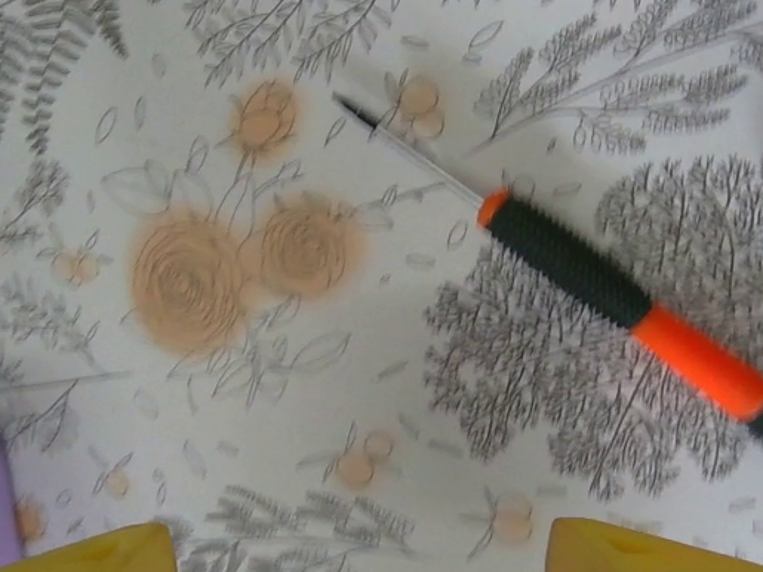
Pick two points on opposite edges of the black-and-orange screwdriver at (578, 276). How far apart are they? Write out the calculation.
Actual size ~ 1.2 cm
Edge pixels: (567, 291), (598, 251)
Size in the image = sqrt((598 - 567)**2 + (291 - 251)**2) = 51 px
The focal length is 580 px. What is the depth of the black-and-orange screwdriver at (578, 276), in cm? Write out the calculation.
Distance from the camera = focal length * actual size / size in the image = 580 * 1.2 / 51 = 13.6 cm
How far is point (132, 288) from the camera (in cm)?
18.9
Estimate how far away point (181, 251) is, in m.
0.18
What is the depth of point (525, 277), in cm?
15.2
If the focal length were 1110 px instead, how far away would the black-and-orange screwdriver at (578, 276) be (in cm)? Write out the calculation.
Distance from the camera = focal length * actual size / size in the image = 1110 * 1.2 / 51 = 26.1 cm
